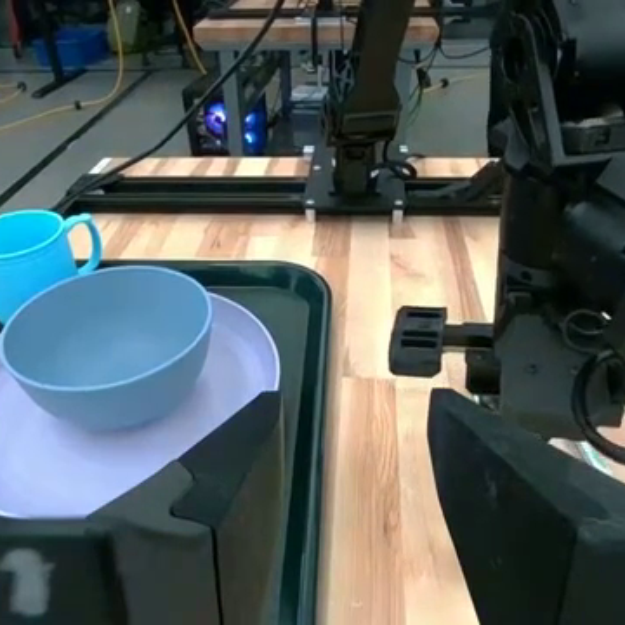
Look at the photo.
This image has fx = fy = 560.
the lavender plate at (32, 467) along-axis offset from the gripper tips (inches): 8.7
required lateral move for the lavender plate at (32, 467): left
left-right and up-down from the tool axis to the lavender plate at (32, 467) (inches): 7.8 left, then 6.6 down
